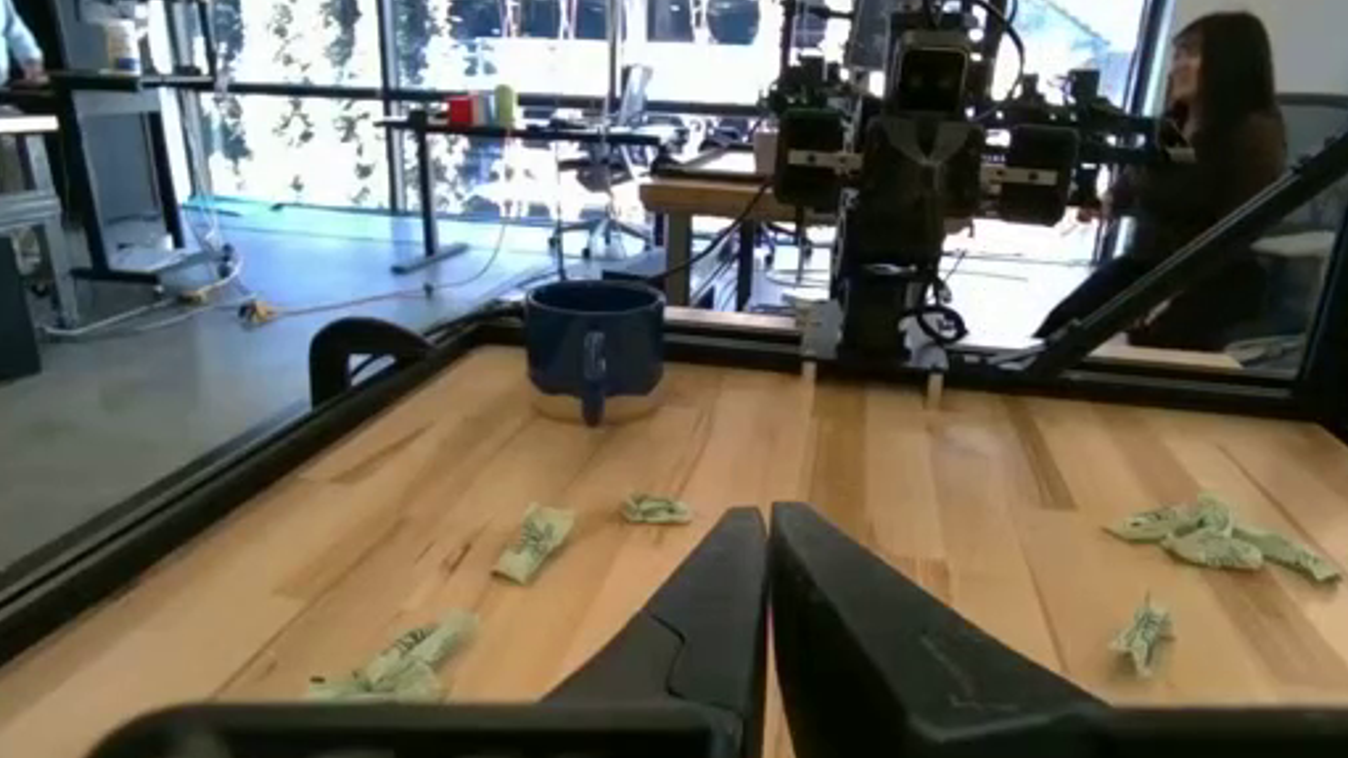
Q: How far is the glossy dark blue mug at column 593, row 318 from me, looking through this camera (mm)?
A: 598
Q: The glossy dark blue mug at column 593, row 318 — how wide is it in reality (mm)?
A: 97
